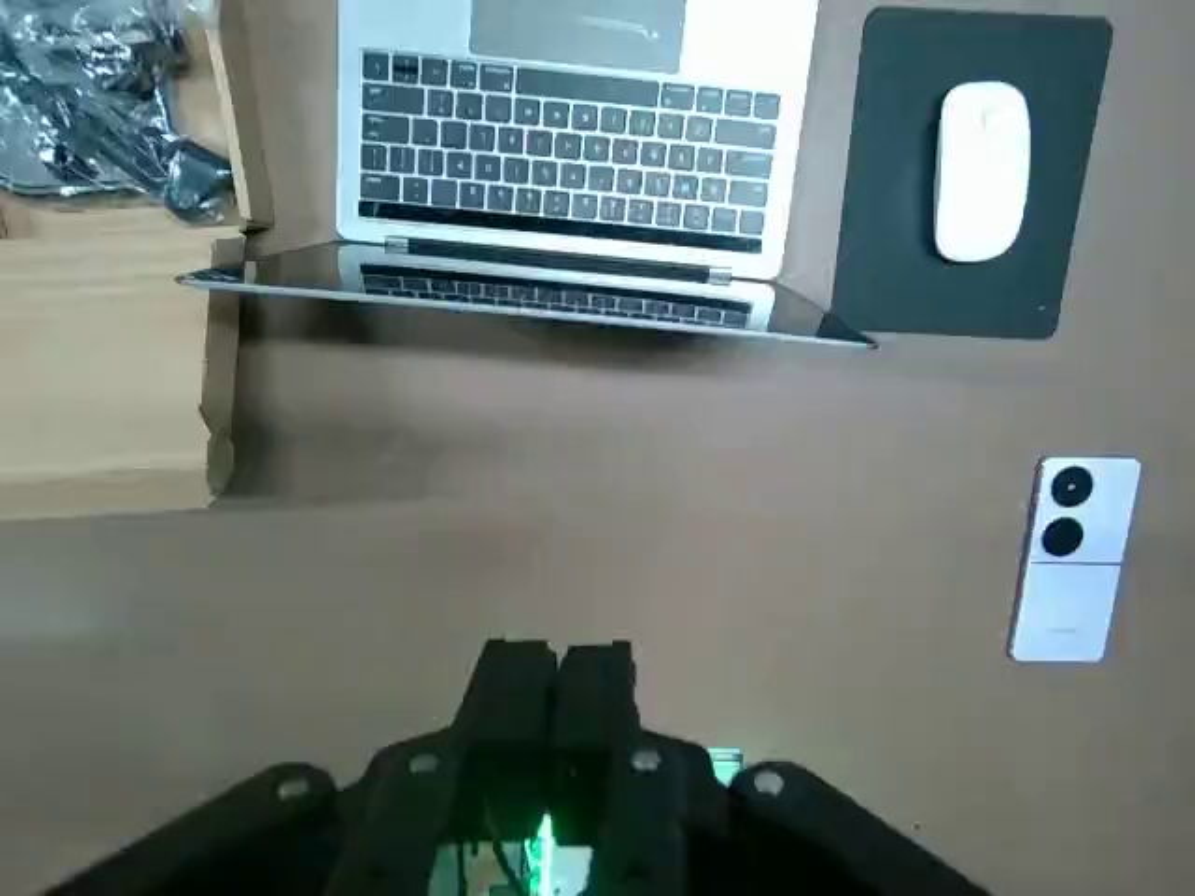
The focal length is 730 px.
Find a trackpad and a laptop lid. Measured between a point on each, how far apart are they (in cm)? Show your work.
Trackpad: pixel (637, 36), depth ≈ 46.2 cm
Laptop lid: pixel (583, 297), depth ≈ 36.0 cm
Gap in the image plane ≈ 19.4 cm
Depth gap = 46.2 - 36.0 = 10.2 cm
Straight-line distance = √(gap in the image plane² + depth gap²) = √(19.4² + 10.2²) = 21.9 cm
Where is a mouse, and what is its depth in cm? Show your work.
Pixel: (981, 191)
Edge pixels: (979, 261), (987, 80)
Size in the image = √((987 - 979)² + (261 - 80)²) = 181 px
Physical size ≈ 11.4 cm
Depth = focal length · physical size / size in the image = 730 · 11.4 / 181 = 46.0 cm
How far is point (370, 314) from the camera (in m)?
0.51
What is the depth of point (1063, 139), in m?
0.48
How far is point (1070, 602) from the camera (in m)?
0.56
